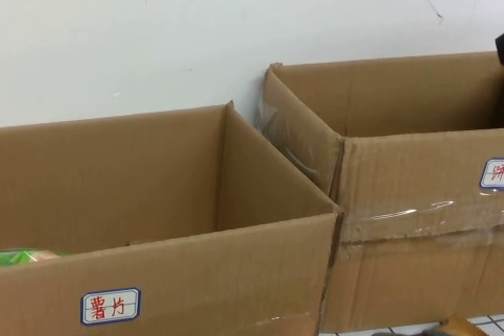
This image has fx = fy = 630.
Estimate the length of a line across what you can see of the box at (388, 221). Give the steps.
Actual span ≈ 25.2 cm
Endpoints: (379, 60), (394, 324)
Span in the image = sqrt((394 - 379)^2 + (324 - 60)^2) = 264 px
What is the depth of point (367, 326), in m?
0.552
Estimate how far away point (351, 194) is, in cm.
47.1
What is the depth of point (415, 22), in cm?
62.7
